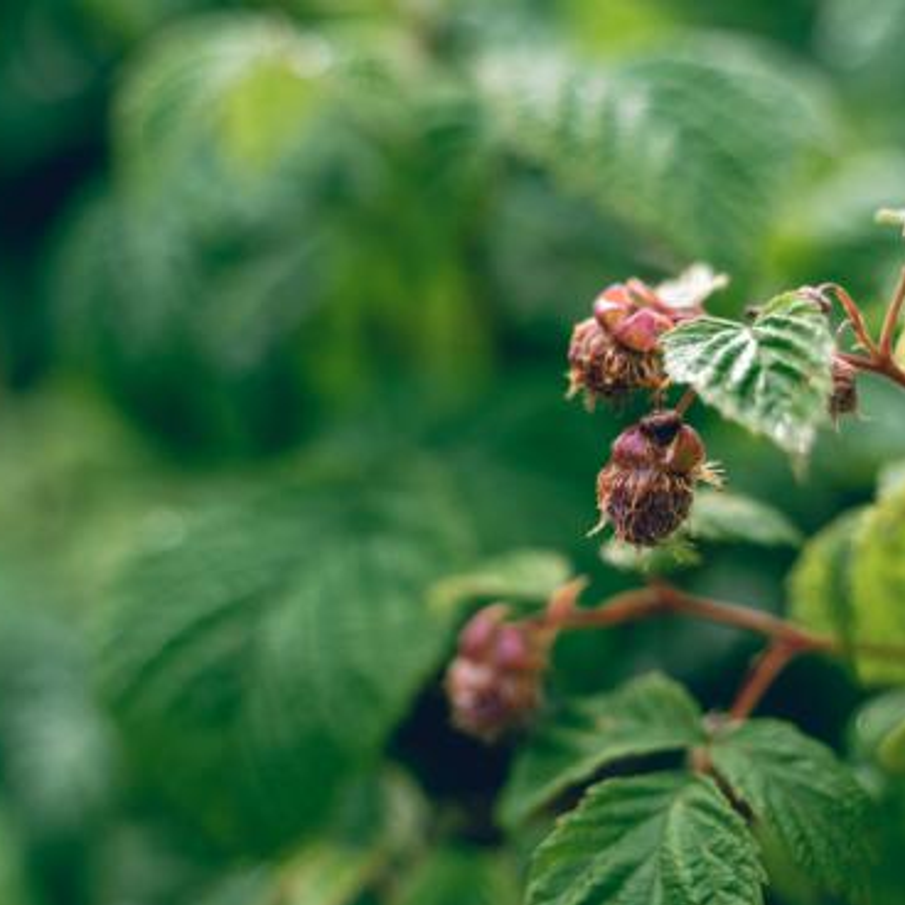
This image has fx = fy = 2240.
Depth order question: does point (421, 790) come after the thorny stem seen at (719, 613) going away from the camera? yes
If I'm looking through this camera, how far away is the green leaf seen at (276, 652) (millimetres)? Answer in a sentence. Along the camera's viewing axis, the green leaf seen at (276, 652) is 367 mm out.
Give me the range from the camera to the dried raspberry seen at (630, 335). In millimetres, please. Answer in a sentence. From where the picture was taken, the dried raspberry seen at (630, 335) is about 269 mm away.
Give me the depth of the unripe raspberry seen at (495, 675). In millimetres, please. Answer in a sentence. The unripe raspberry seen at (495, 675) appears at a camera distance of 324 mm.
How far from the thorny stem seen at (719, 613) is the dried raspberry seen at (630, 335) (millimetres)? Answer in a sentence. Measured in 3D, the distance from the dried raspberry seen at (630, 335) to the thorny stem seen at (719, 613) is 68 mm.
